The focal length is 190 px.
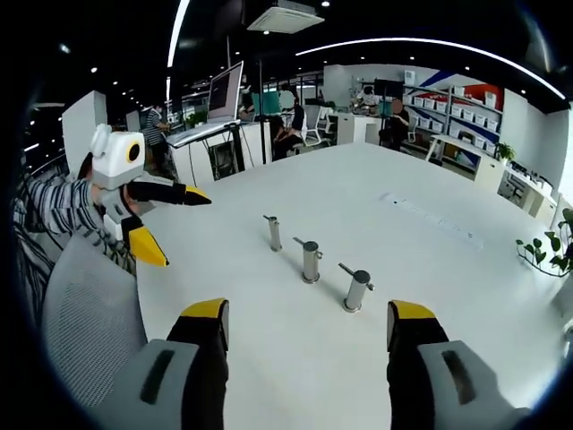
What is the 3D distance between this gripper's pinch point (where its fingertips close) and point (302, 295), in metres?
0.128

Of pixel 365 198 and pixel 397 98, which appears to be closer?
pixel 365 198

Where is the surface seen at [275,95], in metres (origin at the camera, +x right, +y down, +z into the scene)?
(-0.229, -1.225, 1.566)

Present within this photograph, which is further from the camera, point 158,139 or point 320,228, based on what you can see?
point 158,139

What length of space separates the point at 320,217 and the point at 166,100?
5.038m

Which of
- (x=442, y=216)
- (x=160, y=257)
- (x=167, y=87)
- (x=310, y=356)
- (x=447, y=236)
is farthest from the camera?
(x=167, y=87)

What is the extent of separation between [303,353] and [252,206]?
1.127ft

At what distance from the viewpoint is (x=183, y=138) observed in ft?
1.710

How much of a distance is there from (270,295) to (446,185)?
0.719 meters

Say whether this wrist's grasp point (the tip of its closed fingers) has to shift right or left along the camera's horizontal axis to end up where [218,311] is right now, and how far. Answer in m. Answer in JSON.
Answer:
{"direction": "left", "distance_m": 0.046}

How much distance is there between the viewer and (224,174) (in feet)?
8.327

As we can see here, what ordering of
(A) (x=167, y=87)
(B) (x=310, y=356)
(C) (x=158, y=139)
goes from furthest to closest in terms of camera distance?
(A) (x=167, y=87) > (C) (x=158, y=139) > (B) (x=310, y=356)

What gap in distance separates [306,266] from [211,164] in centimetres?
213.4

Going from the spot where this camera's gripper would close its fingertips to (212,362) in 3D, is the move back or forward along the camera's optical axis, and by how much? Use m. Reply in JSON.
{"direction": "back", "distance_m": 0.066}

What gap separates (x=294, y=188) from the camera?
517 mm

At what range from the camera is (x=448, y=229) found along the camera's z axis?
0.345 meters

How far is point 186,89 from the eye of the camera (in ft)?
10.649

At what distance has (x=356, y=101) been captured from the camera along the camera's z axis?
3.840 metres

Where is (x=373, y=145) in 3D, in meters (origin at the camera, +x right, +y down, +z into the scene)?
(0.445, -0.440, 1.000)

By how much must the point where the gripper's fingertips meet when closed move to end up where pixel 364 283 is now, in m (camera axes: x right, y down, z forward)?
(0.067, 0.007, 0.062)

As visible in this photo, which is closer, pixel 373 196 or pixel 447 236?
pixel 447 236

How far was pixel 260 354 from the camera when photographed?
6.91 inches

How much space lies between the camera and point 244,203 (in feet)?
1.495

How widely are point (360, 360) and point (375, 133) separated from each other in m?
4.117

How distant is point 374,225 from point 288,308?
244 mm

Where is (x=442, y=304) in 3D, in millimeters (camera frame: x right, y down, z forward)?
(217, 127, 203)

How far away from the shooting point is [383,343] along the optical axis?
176mm
